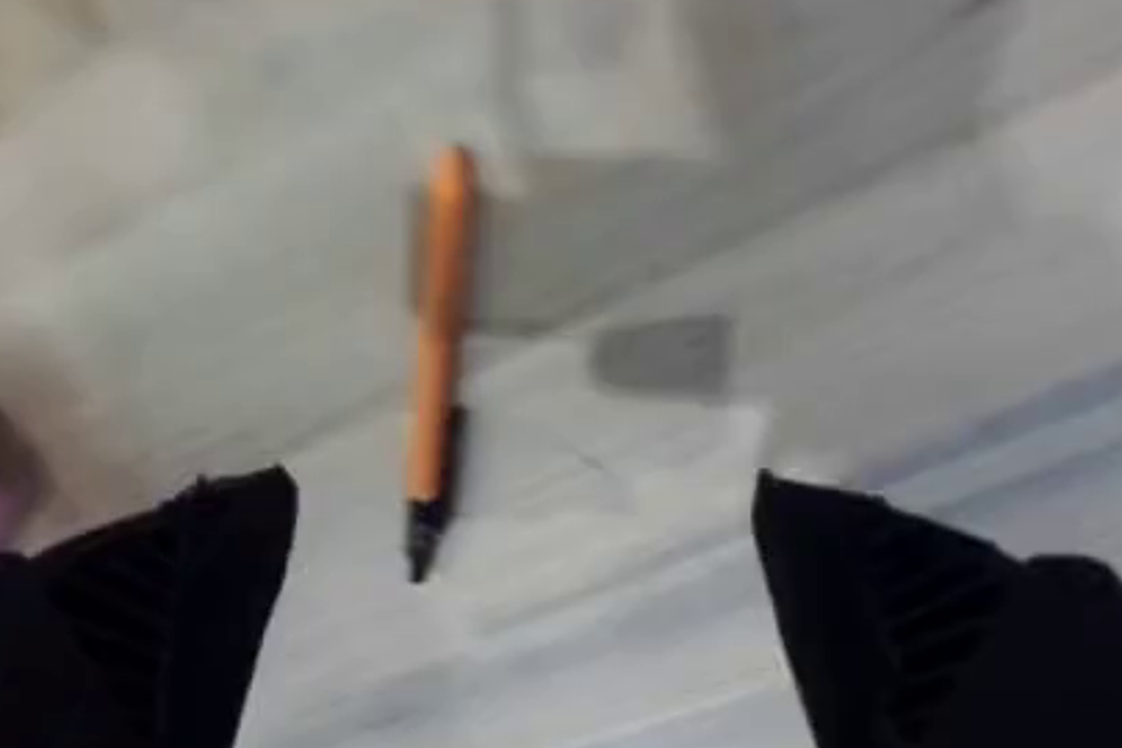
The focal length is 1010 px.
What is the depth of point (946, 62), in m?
0.263
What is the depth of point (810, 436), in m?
0.307
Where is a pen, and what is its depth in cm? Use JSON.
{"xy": [447, 225], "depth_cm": 29.5}
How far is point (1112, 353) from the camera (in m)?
0.283
